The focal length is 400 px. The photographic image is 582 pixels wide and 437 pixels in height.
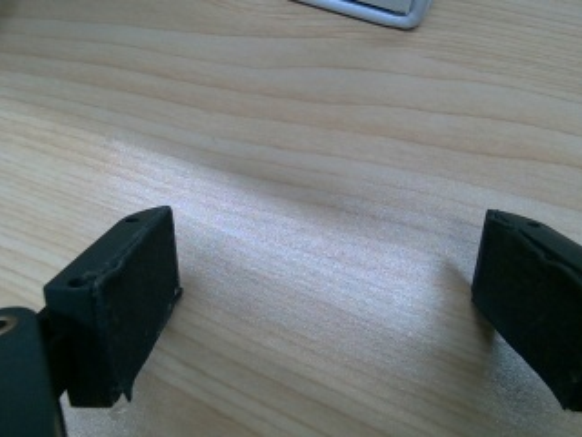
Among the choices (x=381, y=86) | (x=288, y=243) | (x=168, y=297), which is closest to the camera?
(x=168, y=297)

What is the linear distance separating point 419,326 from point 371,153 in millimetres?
54

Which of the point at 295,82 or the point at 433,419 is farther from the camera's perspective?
the point at 295,82

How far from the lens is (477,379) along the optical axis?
0.09 metres

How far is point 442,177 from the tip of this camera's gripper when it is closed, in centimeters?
4.2

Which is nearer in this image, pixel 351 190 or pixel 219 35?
pixel 351 190

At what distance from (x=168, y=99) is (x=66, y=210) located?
49 millimetres

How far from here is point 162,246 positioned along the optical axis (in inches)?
3.22

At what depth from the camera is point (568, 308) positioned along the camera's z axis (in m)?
0.06

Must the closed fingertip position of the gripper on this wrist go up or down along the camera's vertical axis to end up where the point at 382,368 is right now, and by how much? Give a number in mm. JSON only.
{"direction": "down", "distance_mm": 30}

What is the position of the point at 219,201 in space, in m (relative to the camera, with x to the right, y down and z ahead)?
(-0.021, -0.005, 0.116)

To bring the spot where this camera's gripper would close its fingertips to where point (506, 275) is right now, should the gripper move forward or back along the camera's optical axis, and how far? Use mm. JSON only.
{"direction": "back", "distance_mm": 34}

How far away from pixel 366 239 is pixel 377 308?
0.77 inches

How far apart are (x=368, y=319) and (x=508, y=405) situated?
0.121ft

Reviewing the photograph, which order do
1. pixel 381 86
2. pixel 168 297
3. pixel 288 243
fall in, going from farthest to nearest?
pixel 381 86, pixel 288 243, pixel 168 297

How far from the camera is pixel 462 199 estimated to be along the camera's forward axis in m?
0.12

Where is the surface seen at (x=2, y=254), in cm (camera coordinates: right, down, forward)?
(-7.9, 1.0, 10.8)

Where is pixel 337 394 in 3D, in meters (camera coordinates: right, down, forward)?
(0.011, 0.041, 0.092)

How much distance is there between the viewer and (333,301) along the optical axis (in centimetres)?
10.2

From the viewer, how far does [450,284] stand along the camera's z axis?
0.10 m

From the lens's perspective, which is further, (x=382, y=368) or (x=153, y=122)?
(x=153, y=122)

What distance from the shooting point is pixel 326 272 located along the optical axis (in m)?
0.11

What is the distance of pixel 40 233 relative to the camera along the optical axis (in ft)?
0.36

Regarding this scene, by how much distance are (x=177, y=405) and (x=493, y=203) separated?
101 mm

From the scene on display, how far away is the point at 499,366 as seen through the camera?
95mm

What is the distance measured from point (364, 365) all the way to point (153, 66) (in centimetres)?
12.1

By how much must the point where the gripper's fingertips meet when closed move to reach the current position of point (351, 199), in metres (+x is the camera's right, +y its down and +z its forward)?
(0.008, -0.012, 0.004)
